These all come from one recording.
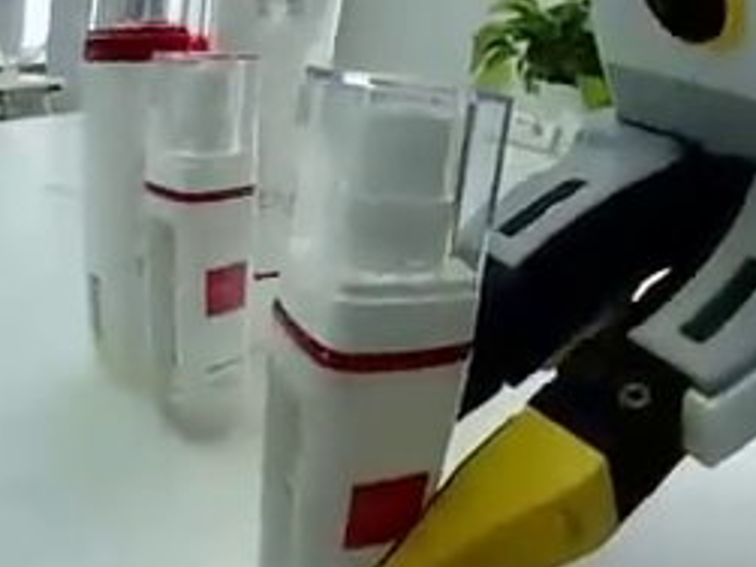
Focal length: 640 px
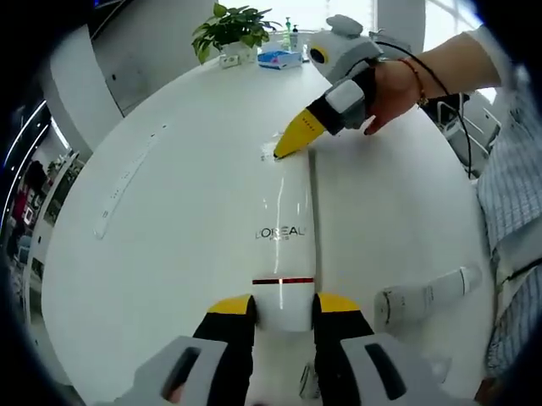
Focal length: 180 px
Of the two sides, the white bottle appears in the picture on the right.
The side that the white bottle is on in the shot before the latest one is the left.
